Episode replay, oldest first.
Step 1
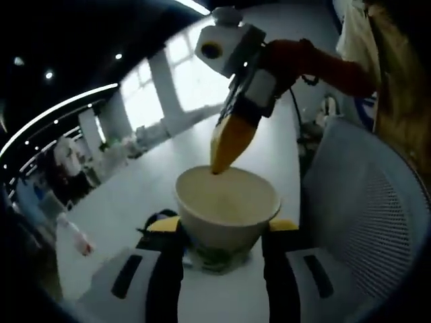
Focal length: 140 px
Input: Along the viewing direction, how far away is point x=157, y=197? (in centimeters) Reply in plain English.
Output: Relative to the camera, point x=157, y=197 sits at a depth of 45.6 centimeters.
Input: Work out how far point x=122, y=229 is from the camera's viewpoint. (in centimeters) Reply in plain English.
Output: The distance between the camera and point x=122, y=229 comes out to 32.9 centimeters.
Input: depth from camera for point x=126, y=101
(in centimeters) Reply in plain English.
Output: The camera is separated from point x=126, y=101 by 339.7 centimeters.
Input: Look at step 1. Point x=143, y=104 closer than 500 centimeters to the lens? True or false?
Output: true
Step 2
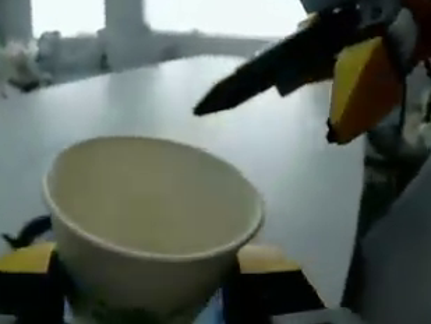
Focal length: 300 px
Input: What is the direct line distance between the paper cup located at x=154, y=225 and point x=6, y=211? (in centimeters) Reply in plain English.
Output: In the real scene, the paper cup located at x=154, y=225 and point x=6, y=211 are separated by 36.3 centimeters, point to point.
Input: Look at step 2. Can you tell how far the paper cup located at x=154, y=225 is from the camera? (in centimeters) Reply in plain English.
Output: The depth at the paper cup located at x=154, y=225 is 11.7 centimeters.
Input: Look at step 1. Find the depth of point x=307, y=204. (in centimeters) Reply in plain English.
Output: From the look of it, point x=307, y=204 is 26.6 centimeters from the camera.
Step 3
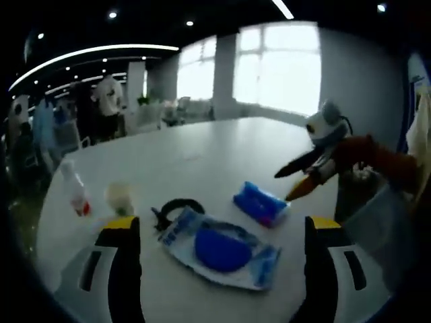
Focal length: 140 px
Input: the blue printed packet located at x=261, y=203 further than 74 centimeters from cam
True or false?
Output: false
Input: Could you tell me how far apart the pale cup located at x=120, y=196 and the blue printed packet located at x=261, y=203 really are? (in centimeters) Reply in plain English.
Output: The straight-line distance between the pale cup located at x=120, y=196 and the blue printed packet located at x=261, y=203 is 32.2 centimeters.
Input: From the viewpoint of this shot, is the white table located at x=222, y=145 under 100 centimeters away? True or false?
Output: true
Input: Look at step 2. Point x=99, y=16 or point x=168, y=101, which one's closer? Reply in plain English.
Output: Between point x=168, y=101 and point x=99, y=16, the one that comes first in depth is point x=168, y=101.
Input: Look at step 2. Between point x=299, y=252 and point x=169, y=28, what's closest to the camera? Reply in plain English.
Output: Measured from the camera, the closer of point x=299, y=252 and point x=169, y=28 is point x=299, y=252.
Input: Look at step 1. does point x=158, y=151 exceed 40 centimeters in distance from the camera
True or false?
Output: true
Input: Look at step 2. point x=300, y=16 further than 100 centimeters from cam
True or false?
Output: true
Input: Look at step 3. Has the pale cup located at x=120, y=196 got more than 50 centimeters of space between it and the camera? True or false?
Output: false
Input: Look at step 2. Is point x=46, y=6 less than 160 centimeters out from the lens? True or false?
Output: false
